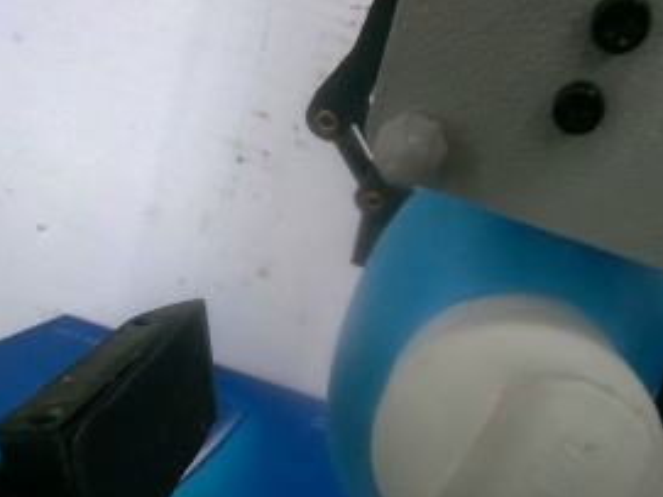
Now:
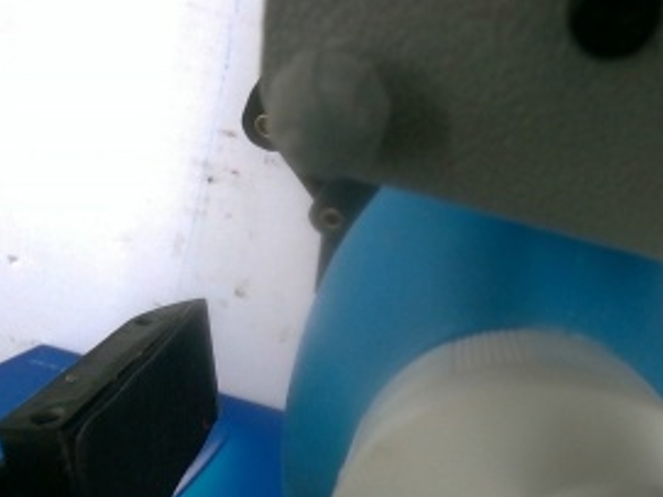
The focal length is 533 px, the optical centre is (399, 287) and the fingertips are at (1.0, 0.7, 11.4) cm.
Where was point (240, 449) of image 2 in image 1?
[259, 427]
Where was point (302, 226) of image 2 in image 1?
[331, 210]
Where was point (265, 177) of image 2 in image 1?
[295, 159]
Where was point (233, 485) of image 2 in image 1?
[252, 461]
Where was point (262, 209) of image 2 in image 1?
[291, 191]
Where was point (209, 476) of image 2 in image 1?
[228, 450]
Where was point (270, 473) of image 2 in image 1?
[288, 452]
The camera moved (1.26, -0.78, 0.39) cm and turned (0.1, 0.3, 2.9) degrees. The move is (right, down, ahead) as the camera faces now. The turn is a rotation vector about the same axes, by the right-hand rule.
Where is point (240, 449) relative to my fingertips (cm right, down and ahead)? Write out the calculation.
In image 1: (259, 427)
Lens distortion: small
Without the rotation = (259, 427) rotated by (-0.1, -0.3, -2.9) degrees = (263, 435)
Disparity in x = 263 − 240 = 23 px
Pixels from centre = 263 − 399 = -136 px
Depth = (focal length × move right − pixels from centre × move ahead) / disparity = (533 × 1.26 − (-136) × 0.39) / 23 = (671.58 − (-53.04)) / 23 = 724.62 / 23 = 31.5 cm
Right of the camera = (x − centre x) × depth / focal length = (240 − 399) × 31.5 / 533 = -9.4 cm
Down from the camera = (y − centre y) × depth / focal length = (449 − 287) × 31.5 / 533 = 9.6 cm
From the fingertips = (right, down, depth) − fingertips = (-9.4, 9.6, 31.5) − (1.0, 0.7, 11.4) = (-10.4, 8.9, 20.1) cm
Between the fingers? no
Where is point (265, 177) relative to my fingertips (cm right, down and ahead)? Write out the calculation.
In image 1: (295, 159)
Lens distortion: small
Without the rotation = (295, 159) rotated by (-0.1, -0.3, -2.9) degrees = (286, 165)
Disparity in x = 286 − 265 = 21 px
Pixels from centre = 286 − 399 = -113 px
Depth = (focal length × move right − pixels from centre × move ahead) / disparity = (533 × 1.26 − (-113) × 0.39) / 21 = (671.58 − (-44.07)) / 21 = 715.65 / 21 = 34.1 cm
Right of the camera = (x − centre x) × depth / focal length = (265 − 399) × 34.1 / 533 = -8.6 cm
Down from the camera = (y − centre y) × depth / focal length = (177 − 287) × 34.1 / 533 = -7.0 cm
From the fingertips = (right, down, depth) − fingertips = (-8.6, -7.0, 34.1) − (1.0, 0.7, 11.4) = (-9.6, -7.7, 22.7) cm
Between the fingers? no
